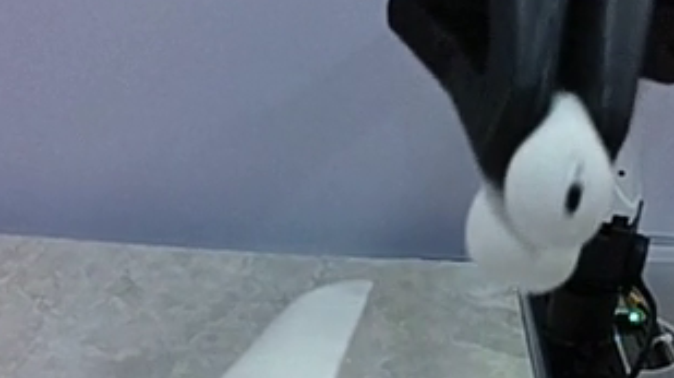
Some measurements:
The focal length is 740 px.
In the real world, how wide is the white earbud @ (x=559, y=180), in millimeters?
Edge to edge, the white earbud @ (x=559, y=180) spans 13 millimeters.
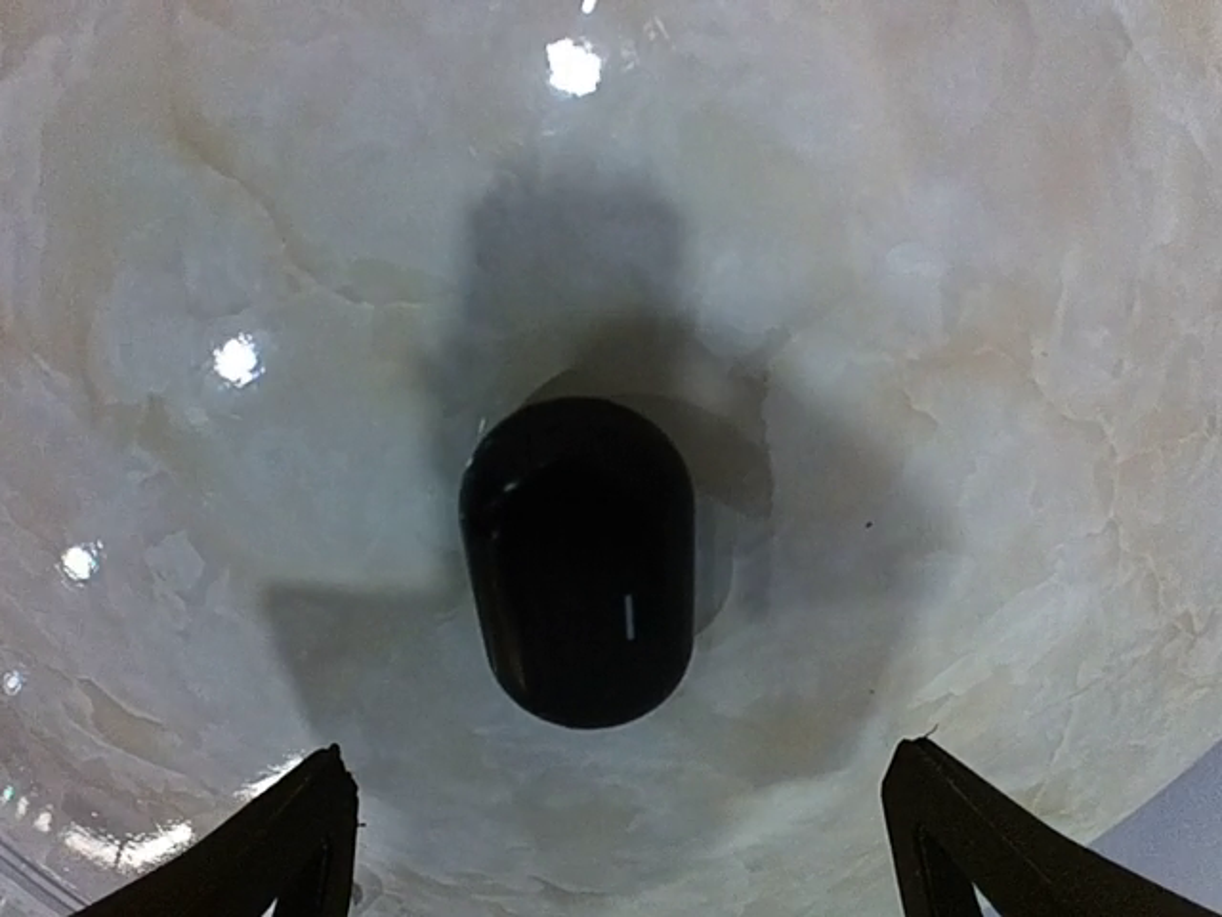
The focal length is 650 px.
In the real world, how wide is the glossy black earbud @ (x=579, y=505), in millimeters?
Edge to edge, the glossy black earbud @ (x=579, y=505) spans 38 millimeters.
